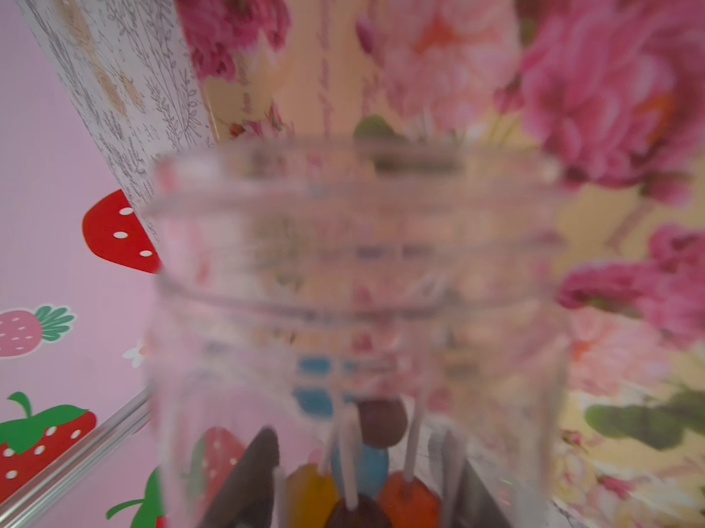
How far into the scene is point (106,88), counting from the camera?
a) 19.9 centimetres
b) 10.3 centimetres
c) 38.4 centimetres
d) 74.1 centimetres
a
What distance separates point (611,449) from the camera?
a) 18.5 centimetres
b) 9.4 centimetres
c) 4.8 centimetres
b
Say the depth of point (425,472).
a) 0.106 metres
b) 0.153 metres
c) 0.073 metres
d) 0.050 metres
c
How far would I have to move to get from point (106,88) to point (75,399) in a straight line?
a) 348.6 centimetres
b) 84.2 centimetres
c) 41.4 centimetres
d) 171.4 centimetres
c
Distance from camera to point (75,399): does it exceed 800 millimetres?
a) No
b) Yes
a
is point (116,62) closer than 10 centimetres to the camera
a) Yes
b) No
b
